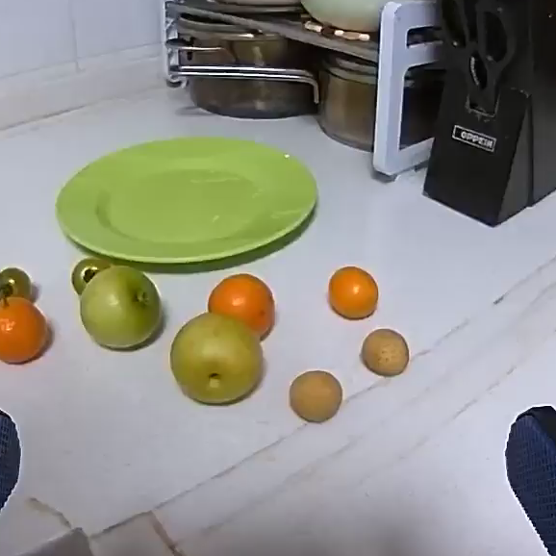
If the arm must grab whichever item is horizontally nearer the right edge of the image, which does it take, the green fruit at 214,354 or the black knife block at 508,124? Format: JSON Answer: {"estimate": "the black knife block"}
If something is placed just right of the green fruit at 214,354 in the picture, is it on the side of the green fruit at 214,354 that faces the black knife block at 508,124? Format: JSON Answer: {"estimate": "yes"}
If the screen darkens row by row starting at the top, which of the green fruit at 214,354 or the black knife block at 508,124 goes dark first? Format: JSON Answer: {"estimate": "the black knife block"}
